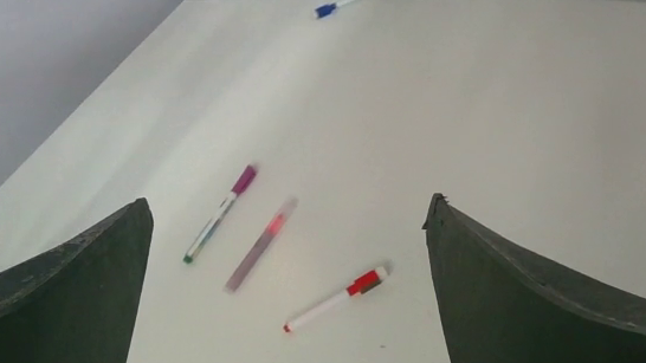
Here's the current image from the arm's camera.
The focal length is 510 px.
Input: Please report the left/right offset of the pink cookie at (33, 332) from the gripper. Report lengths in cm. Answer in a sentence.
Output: I can't see the pink cookie here.
